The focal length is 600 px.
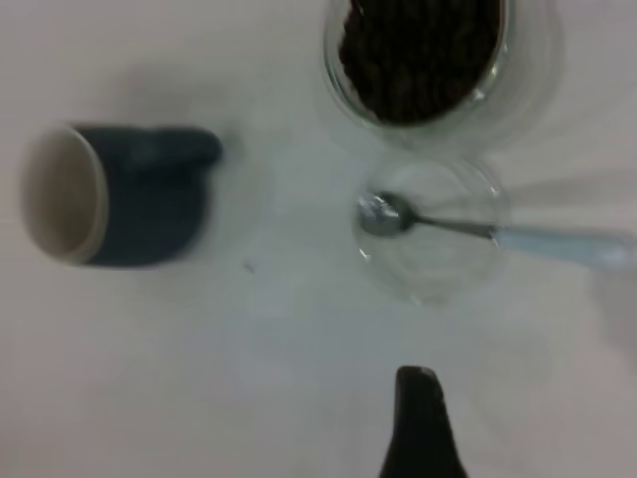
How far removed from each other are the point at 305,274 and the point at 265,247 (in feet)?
0.11

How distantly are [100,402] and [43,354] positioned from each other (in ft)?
0.26

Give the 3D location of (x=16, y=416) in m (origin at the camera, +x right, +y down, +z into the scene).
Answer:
(-0.273, 0.159, 0.562)

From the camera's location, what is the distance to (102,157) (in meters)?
0.35

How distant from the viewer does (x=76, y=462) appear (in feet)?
1.71

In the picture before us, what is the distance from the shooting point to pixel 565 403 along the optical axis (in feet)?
1.00

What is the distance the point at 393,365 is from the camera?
0.36 meters

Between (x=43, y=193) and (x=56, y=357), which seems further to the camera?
(x=56, y=357)

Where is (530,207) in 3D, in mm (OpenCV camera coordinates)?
(111, -19, 312)

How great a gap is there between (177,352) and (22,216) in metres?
0.14

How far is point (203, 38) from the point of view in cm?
41.5

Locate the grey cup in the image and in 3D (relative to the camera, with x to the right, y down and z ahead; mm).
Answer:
(108,194), at (-114, -28, 341)

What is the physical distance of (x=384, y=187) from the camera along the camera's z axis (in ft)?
1.16

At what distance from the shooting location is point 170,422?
0.46 meters

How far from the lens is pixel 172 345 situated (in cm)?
45.0

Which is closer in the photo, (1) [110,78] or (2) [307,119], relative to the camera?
(2) [307,119]

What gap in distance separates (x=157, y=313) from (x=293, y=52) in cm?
21.5

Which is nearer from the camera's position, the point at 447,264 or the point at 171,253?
the point at 447,264
